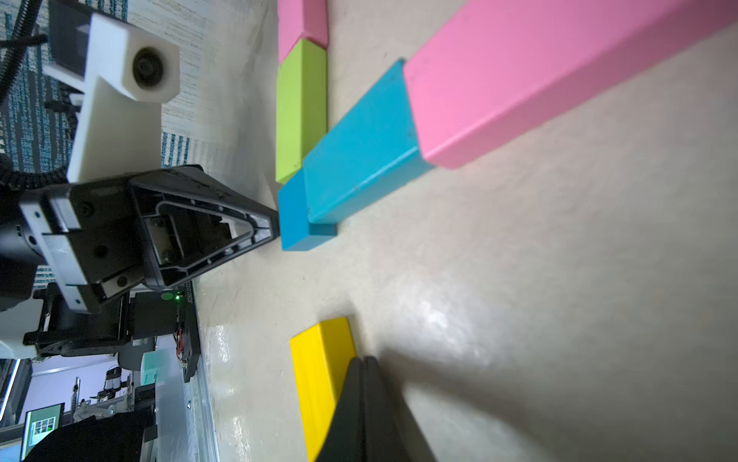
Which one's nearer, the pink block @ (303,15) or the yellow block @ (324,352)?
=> yellow block
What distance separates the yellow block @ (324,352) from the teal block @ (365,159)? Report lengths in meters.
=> 0.069
